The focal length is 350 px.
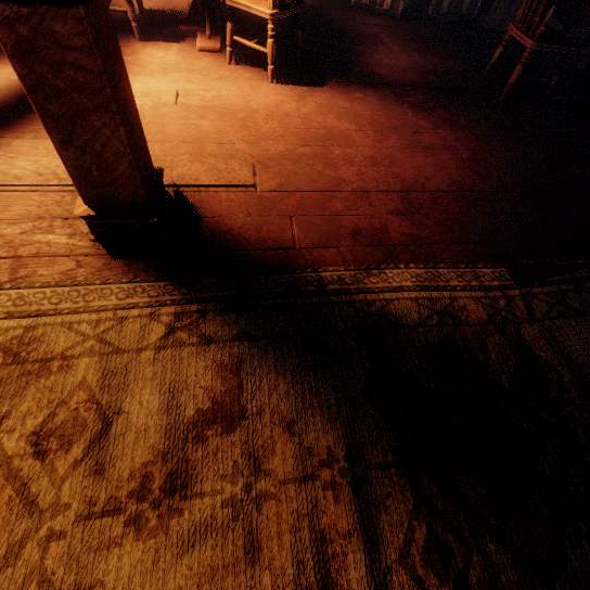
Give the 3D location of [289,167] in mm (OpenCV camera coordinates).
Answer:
(-35, -893, 2376)

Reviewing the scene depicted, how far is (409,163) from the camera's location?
2543mm

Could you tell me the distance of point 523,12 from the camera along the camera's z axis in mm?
2941

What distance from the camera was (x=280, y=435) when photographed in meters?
1.40

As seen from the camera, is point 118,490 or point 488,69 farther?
point 488,69

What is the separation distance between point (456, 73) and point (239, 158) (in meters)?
2.82

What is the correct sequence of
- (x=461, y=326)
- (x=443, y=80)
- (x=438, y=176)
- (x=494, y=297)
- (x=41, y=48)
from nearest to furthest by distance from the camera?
(x=41, y=48) → (x=461, y=326) → (x=494, y=297) → (x=438, y=176) → (x=443, y=80)

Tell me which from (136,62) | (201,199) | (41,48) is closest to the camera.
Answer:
(41,48)

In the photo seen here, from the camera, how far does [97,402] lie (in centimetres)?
142

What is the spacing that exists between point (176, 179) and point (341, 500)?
1930 millimetres

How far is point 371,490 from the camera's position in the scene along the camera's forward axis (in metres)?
1.32

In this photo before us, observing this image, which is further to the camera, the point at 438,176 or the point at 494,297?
the point at 438,176

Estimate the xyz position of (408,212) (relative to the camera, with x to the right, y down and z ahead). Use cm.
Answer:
(76, -56, 224)

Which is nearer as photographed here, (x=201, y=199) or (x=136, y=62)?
(x=201, y=199)

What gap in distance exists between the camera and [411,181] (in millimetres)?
2422

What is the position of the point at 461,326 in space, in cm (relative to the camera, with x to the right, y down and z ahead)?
(86, 16, 174)

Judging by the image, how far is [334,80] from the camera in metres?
3.13

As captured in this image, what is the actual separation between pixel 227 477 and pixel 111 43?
167cm

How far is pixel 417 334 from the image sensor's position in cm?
170

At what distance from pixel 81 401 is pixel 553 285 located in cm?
246

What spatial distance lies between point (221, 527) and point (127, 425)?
51cm

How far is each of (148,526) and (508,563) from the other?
1245mm

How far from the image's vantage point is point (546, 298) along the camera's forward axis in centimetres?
191
